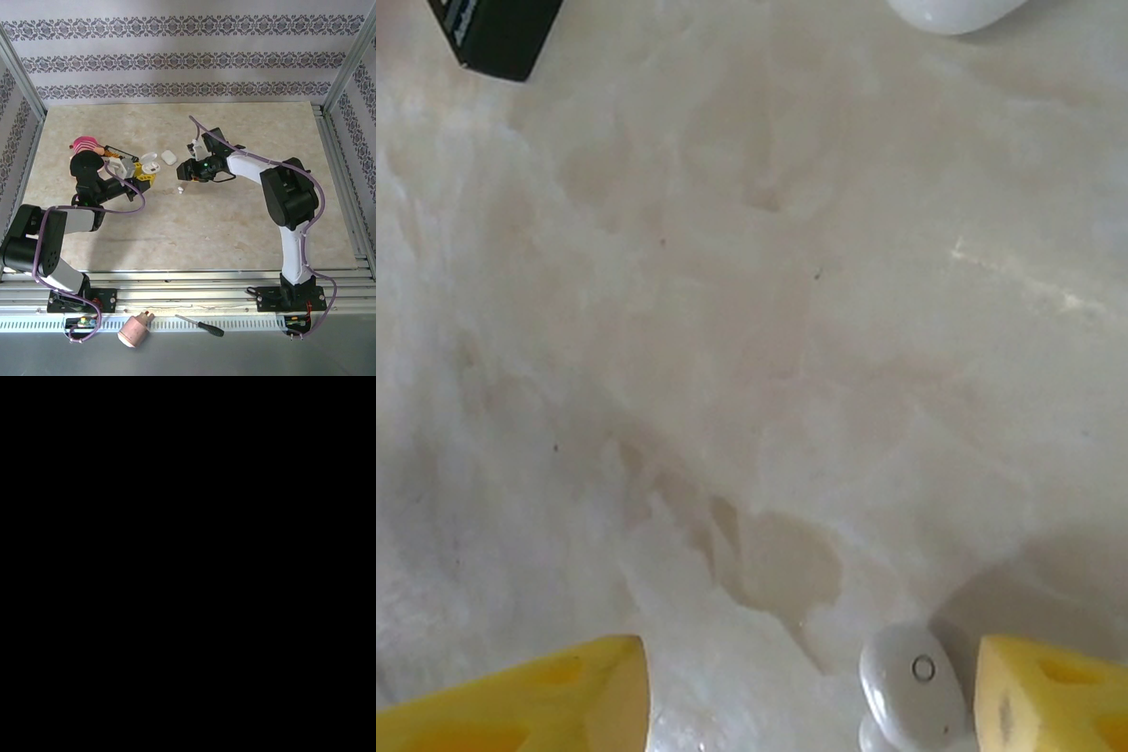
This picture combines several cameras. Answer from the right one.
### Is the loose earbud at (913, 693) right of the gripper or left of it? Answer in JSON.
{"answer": "right"}

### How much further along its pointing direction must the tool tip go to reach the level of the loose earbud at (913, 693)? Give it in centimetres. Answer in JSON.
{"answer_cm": 2.0}

